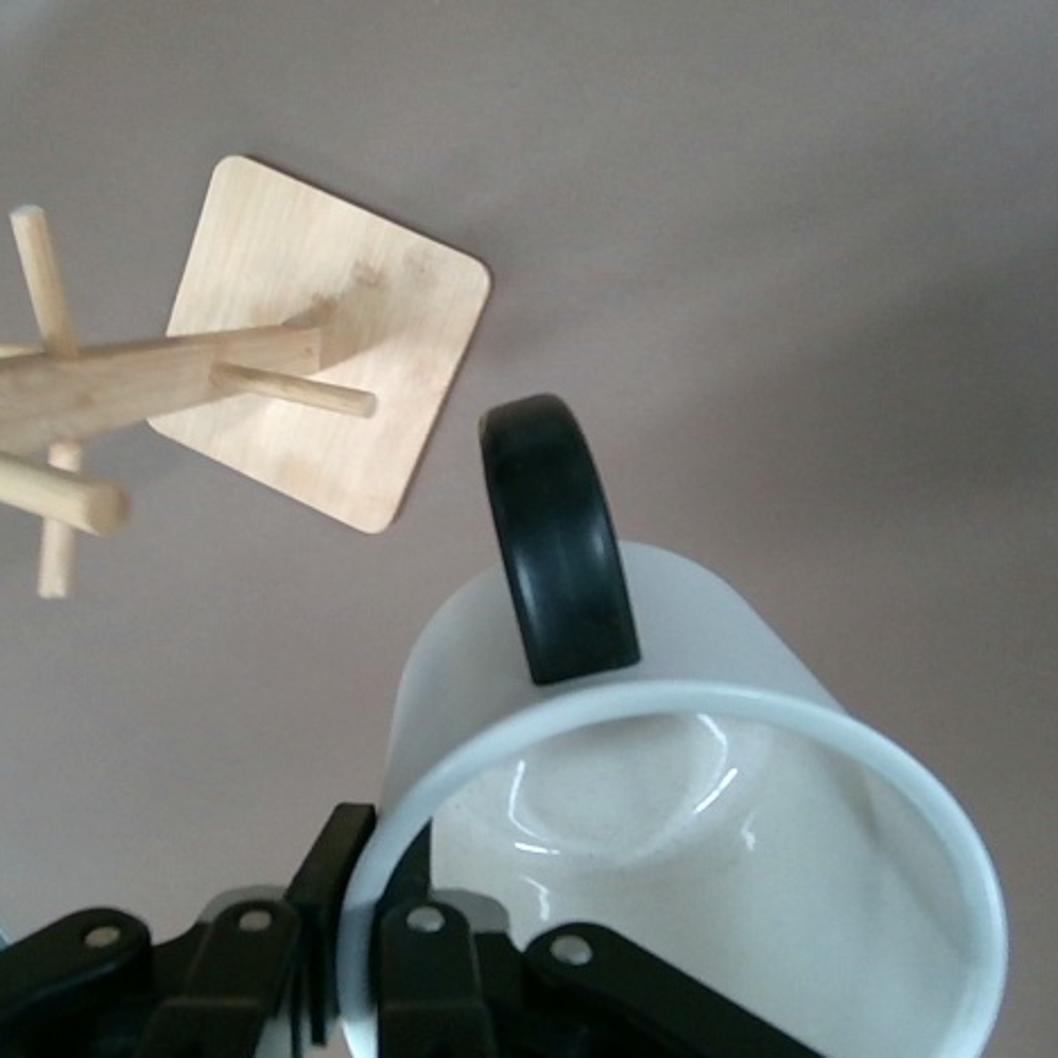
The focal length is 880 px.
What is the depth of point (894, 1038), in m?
0.14
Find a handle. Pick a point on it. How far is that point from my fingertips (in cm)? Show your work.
Where the fingertips would meet: pixel (372, 882), depth ≈ 16.4 cm
Handle: pixel (557, 539), depth ≈ 12.1 cm
Forward = object depth − fingertip depth = 12.1 − 16.4 = -4.3 cm
Right of the fingertips ≈ 2.8 cm
Down from the fingertips ≈ -6.4 cm
Total distance = √(forward² + right² + down²) = √((-4.3)² + 2.8² + (-6.4)²) = 8.2 cm
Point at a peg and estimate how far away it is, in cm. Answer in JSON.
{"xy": [288, 389], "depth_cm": 36.2}
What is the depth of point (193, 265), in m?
0.48
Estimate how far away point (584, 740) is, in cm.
20.3
